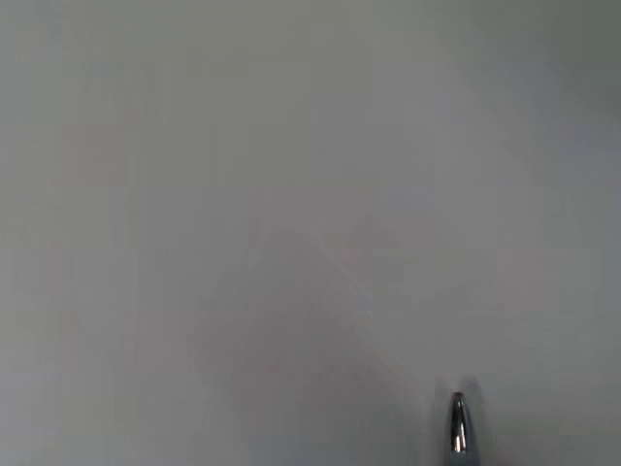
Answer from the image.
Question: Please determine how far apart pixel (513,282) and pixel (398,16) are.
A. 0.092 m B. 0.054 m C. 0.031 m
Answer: A

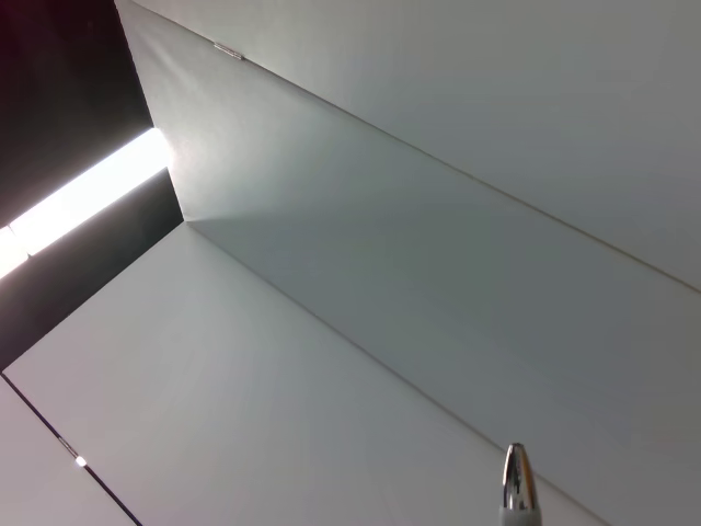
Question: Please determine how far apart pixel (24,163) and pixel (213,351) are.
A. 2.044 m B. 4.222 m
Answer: A

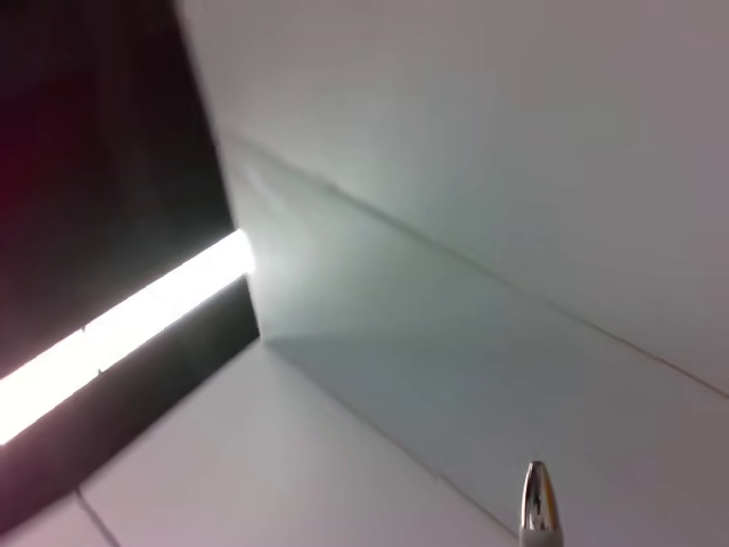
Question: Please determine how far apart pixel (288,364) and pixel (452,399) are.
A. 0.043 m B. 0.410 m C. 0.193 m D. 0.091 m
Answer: B

